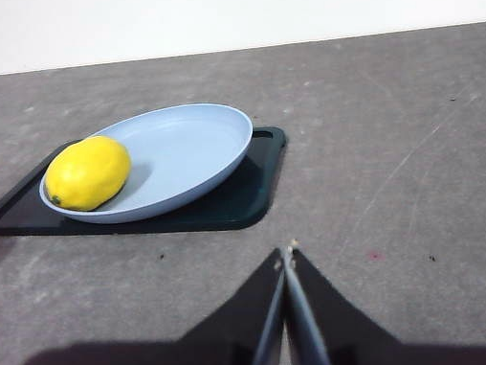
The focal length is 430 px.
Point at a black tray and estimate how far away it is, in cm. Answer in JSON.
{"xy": [238, 203], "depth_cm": 36.7}
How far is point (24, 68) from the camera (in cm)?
85.8
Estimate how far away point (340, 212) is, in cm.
34.6
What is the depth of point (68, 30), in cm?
80.3
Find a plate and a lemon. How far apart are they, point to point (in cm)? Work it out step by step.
Plate: at (186, 148), depth ≈ 44.6 cm
Lemon: at (90, 170), depth ≈ 35.7 cm
Offset in the image plane ≈ 6.2 cm
Depth offset = 44.6 - 35.7 = 8.9 cm
Straight-line distance = √(offset in the image plane² + depth offset²) = √(6.2² + 8.9²) = 10.8 cm
